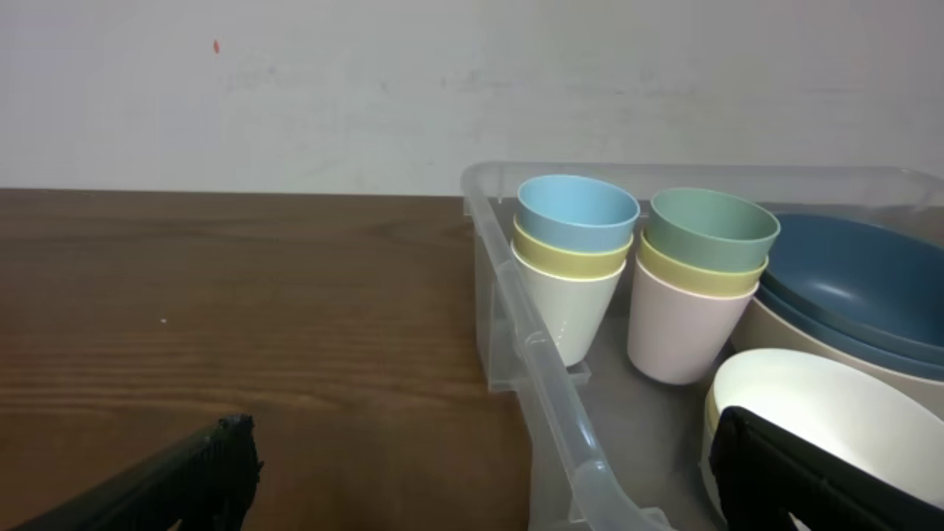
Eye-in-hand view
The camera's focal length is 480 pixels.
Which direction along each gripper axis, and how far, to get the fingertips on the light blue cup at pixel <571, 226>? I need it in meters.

right by 0.055 m, down by 0.027 m, forward by 0.184 m

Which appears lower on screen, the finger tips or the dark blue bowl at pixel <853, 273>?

the finger tips

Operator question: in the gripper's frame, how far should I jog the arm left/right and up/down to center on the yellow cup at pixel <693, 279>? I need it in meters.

right by 0.128 m, down by 0.057 m

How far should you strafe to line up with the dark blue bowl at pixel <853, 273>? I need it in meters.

right by 0.305 m

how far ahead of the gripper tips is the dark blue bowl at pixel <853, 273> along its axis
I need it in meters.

0.272 m

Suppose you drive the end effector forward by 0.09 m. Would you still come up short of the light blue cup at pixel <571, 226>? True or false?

true

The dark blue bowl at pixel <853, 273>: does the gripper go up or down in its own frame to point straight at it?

down

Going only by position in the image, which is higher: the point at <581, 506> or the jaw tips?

the jaw tips

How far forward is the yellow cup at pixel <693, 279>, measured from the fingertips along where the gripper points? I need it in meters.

0.176 m

